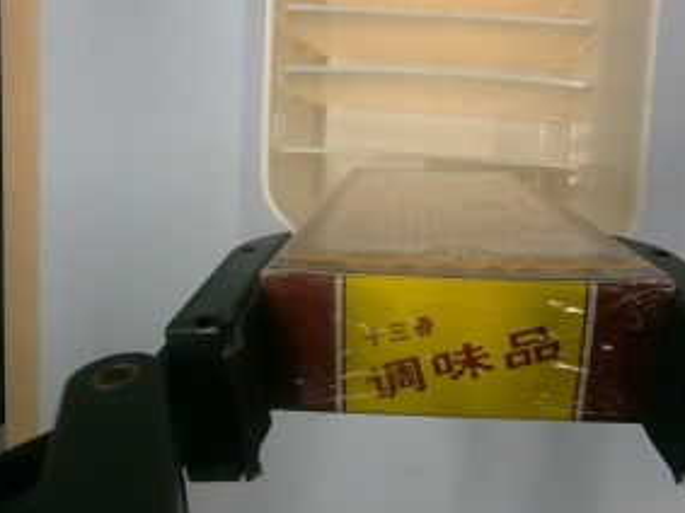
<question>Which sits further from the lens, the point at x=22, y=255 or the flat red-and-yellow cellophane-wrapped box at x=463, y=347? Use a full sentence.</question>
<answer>Depth comparison of the flat red-and-yellow cellophane-wrapped box at x=463, y=347 and the point at x=22, y=255: the farther is the point at x=22, y=255.</answer>
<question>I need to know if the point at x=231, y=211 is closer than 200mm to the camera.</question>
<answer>No.</answer>
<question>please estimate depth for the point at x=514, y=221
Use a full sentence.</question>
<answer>The distance between the lens and the point at x=514, y=221 is 118mm.</answer>
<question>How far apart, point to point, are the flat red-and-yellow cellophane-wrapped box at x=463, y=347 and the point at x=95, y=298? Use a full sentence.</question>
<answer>Measured point to point, the flat red-and-yellow cellophane-wrapped box at x=463, y=347 and the point at x=95, y=298 are 266mm apart.</answer>
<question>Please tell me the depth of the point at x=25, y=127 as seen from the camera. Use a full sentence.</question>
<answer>The point at x=25, y=127 has a depth from the camera of 302mm.</answer>
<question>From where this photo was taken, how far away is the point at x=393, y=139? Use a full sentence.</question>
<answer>The range from the camera to the point at x=393, y=139 is 266mm.</answer>
